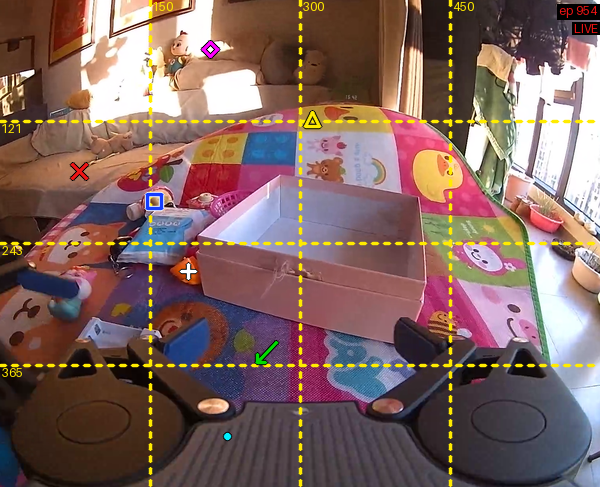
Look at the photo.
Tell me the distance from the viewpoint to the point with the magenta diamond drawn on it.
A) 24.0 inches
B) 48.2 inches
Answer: B)
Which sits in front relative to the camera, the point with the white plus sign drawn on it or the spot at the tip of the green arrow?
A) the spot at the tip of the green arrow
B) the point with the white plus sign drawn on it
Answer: A)
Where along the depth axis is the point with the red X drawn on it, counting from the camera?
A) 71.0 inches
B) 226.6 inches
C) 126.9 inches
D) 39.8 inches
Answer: D)
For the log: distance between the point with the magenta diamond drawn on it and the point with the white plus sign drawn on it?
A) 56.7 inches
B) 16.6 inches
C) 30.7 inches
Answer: A)
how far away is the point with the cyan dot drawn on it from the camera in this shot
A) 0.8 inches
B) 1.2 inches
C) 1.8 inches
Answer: C)
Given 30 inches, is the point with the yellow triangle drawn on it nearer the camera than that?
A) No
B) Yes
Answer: B)
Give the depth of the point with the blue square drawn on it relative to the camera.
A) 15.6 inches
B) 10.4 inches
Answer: A)
